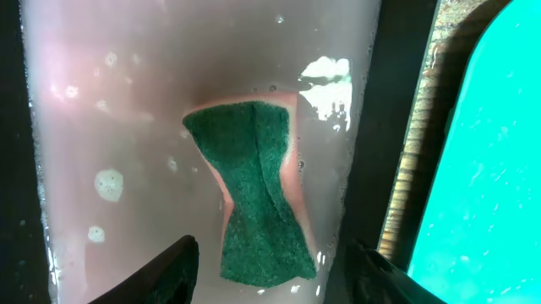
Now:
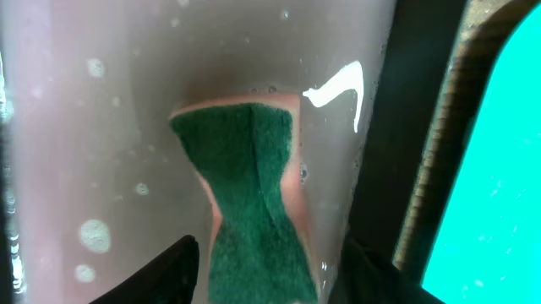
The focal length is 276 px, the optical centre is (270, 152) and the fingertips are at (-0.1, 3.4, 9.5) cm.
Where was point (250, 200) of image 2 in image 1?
[255, 186]
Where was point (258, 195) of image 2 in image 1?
[261, 182]
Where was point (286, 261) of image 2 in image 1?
[287, 239]
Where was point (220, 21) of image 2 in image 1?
[222, 25]
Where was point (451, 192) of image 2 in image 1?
[435, 175]
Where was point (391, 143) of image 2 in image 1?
[378, 133]
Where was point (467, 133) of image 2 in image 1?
[449, 123]
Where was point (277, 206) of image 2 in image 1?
[277, 191]
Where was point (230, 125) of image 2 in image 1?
[235, 121]
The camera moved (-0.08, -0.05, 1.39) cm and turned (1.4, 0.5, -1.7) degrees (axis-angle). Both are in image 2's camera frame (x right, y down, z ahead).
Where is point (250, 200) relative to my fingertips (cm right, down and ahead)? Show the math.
Match in image 1: (255, 186)
Lens distortion: small
Corrected for the turn = (255, 186) rotated by (-1.4, -0.5, 1.7) degrees = (251, 192)
Disparity in y = 192 − 200 = -8 px, too small to triangulate
Depth by eye ≈ 10.1 cm
Right of the camera = (x − centre x) × depth / focal length = (250 − 270) × 10.1 / 276 = -0.7 cm
Down from the camera = (y − centre y) × depth / focal length = (200 − 152) × 10.1 / 276 = 1.8 cm
Offset = (right, down, depth) − fingertips = (-0.7, 1.8, 10.1) − (-0.1, 3.4, 9.5) = (-0.6, -1.6, 0.6) cm
Would the fingertips close on that exact spot? maybe
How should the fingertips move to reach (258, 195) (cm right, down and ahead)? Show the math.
Match in image 1: (261, 182)
Lens distortion: small
Corrected for the turn = (261, 182) rotated by (-1.4, -0.5, 1.7) degrees = (258, 189)
Disparity in y = 189 − 195 = -6 px, too small to triangulate
Depth by eye ≈ 10.0 cm
Right of the camera = (x − centre x) × depth / focal length = (258 − 270) × 10.0 / 276 = -0.4 cm
Down from the camera = (y − centre y) × depth / focal length = (195 − 152) × 10.0 / 276 = 1.6 cm
Offset = (right, down, depth) − fingertips = (-0.4, 1.6, 10.0) − (-0.1, 3.4, 9.5) = (-0.3, -1.8, 0.5) cm
Would the fingertips close on that exact spot? maybe
